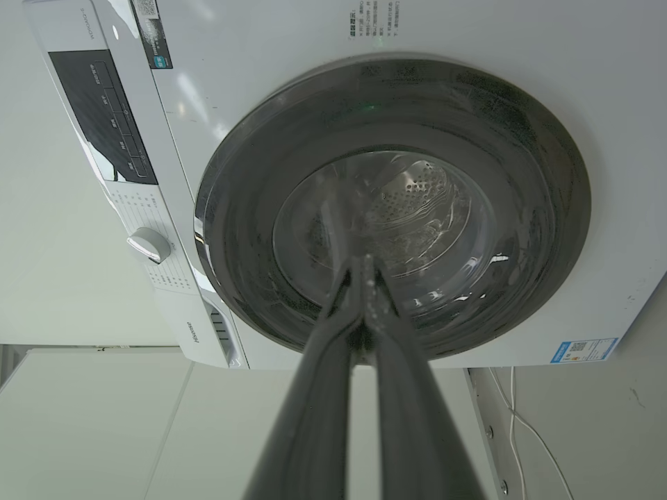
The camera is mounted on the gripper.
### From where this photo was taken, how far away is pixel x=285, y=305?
53.6 cm

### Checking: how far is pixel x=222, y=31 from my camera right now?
33.3 cm

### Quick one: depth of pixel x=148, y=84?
37.4 cm

